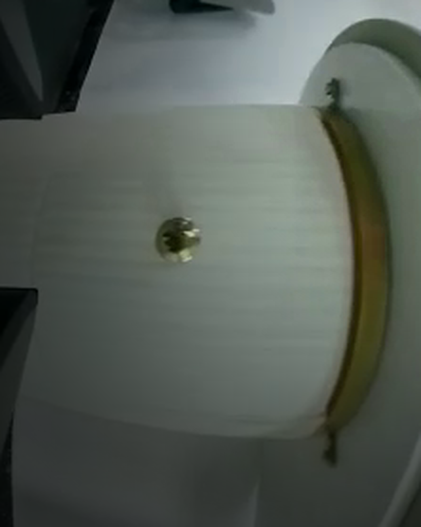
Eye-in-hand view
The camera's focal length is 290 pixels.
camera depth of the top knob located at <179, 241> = 16 cm
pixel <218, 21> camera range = 84 cm
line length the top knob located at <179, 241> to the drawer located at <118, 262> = 4 cm
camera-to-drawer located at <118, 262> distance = 17 cm
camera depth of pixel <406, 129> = 14 cm
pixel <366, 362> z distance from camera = 18 cm
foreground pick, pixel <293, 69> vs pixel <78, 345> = Pixel <78, 345>
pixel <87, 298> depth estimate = 18 cm
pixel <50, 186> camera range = 18 cm
